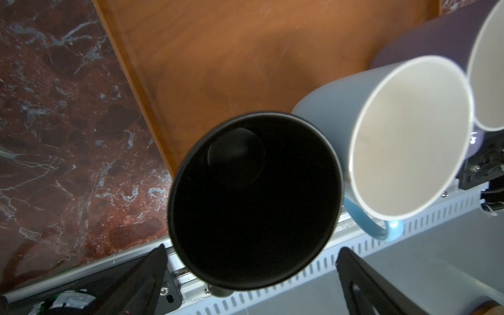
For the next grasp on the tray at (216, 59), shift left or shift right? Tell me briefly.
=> Left, that's it.
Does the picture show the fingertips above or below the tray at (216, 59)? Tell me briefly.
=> In the picture, the fingertips are below the tray at (216, 59).
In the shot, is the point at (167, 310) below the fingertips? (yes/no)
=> Yes.
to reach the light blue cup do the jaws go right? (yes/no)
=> yes
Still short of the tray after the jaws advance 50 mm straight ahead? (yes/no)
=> yes
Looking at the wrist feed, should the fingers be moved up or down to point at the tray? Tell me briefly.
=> Up, toward the tray.
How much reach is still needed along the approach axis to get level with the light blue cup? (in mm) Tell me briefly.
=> 45 mm.
